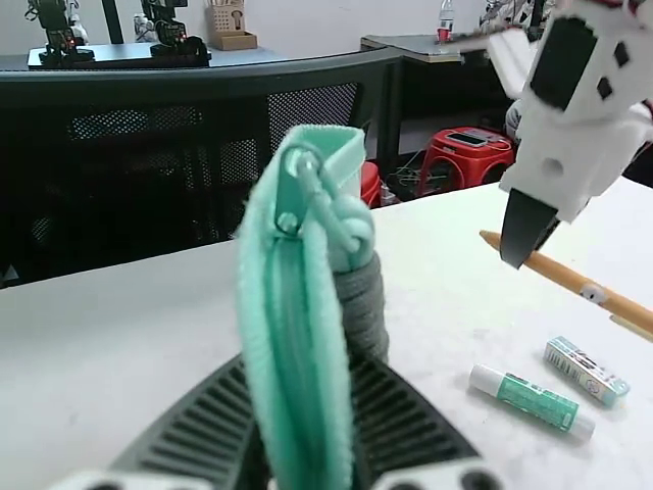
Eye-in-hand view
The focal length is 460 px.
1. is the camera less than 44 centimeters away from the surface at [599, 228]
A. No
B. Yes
A. No
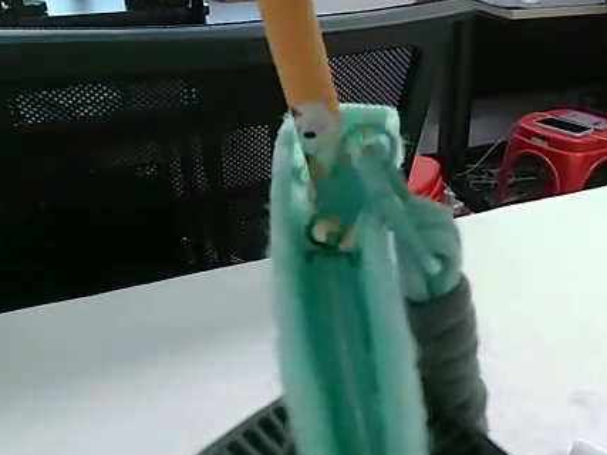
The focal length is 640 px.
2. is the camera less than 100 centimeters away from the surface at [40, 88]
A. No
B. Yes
B. Yes
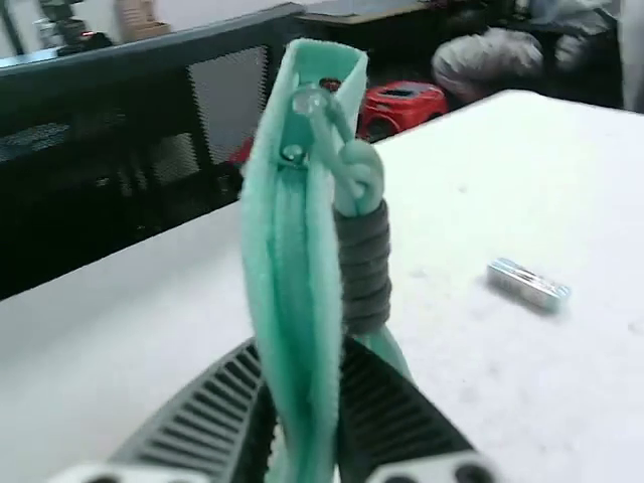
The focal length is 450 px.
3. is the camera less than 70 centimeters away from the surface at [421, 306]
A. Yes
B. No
A. Yes
